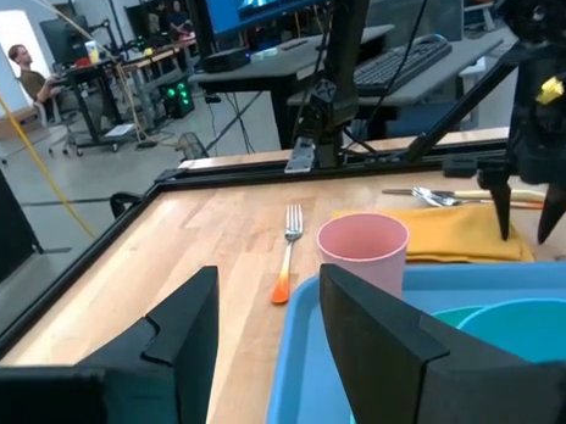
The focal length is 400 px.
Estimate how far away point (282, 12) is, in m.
1.417
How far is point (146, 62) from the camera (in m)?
4.786
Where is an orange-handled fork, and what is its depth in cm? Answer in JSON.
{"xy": [294, 222], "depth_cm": 63.6}
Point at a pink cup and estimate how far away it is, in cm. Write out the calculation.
Position in the image: (362, 239)
Edge pixels: (326, 224), (405, 262)
Size in pixels = √((405 − 326)² + (262 − 224)²) = 88 px
Real size ≈ 8.5 cm
Distance = focal length × real size / size in pixels = 400 × 8.5 / 88 = 38.6 cm
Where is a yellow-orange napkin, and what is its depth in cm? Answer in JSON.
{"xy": [454, 233], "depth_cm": 49.7}
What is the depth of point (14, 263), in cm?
263.5
